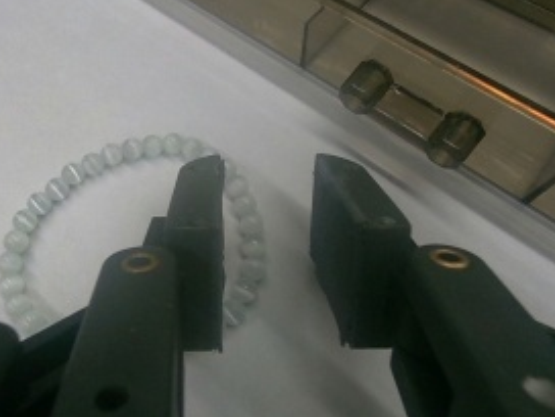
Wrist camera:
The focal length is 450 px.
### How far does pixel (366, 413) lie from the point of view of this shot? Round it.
Estimated at 10 cm.

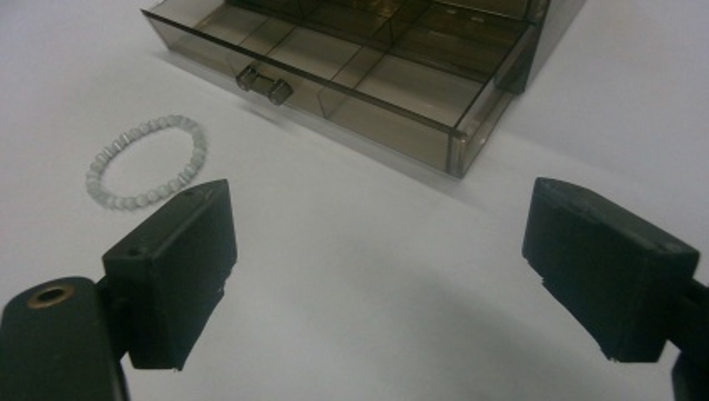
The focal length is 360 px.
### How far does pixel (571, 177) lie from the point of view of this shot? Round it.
Estimated at 16 cm.

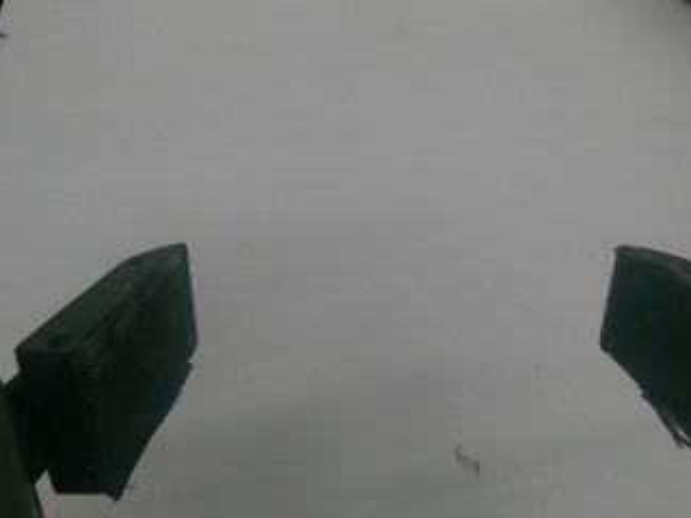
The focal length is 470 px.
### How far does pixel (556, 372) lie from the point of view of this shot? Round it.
Estimated at 14 cm.

